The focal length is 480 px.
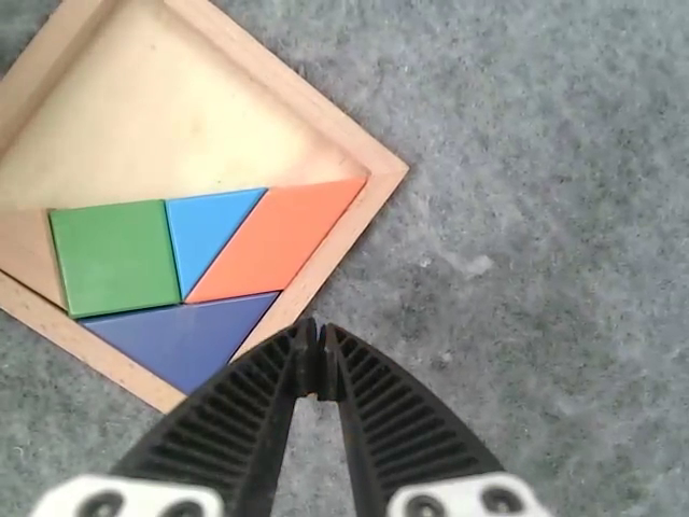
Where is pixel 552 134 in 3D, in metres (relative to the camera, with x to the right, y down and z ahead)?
(0.078, -0.049, 0.192)

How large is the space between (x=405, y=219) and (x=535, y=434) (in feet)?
0.339

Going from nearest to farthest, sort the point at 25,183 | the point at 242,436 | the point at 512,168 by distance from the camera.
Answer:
the point at 242,436 → the point at 25,183 → the point at 512,168

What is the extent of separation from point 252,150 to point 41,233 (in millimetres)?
77

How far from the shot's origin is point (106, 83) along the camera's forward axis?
0.166 m

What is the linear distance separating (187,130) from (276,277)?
2.36 inches

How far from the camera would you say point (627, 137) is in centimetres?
19.7

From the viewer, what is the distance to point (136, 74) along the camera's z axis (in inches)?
6.58

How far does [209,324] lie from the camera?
0.561 feet

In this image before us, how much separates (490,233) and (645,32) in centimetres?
10.4

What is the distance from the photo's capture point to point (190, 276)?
170mm

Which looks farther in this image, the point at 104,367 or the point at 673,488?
the point at 673,488

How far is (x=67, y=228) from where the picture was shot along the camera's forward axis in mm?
164

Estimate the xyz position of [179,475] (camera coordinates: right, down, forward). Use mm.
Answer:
(-28, 35, 79)

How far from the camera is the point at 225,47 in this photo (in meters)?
0.171

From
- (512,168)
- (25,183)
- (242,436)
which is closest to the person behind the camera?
(242,436)

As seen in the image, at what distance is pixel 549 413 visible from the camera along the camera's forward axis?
0.199 m

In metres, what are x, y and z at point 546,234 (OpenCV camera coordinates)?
(0.076, -0.010, 0.194)

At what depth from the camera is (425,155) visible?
185mm

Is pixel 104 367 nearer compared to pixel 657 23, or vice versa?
pixel 104 367

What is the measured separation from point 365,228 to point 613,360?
0.385ft

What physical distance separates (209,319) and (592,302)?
0.151 m

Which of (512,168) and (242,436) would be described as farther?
(512,168)
